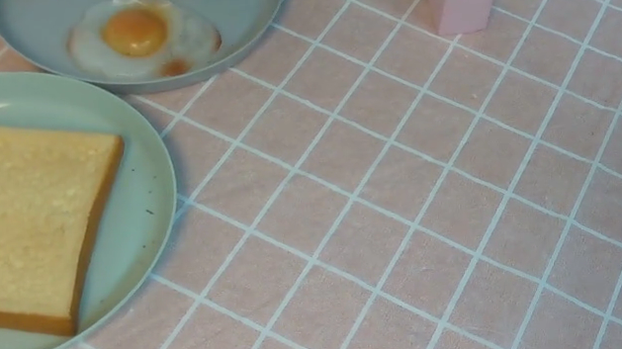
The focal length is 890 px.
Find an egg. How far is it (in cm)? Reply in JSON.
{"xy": [138, 39], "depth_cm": 58.7}
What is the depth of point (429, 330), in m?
0.493
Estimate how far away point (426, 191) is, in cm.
55.3
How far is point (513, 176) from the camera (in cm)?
56.9
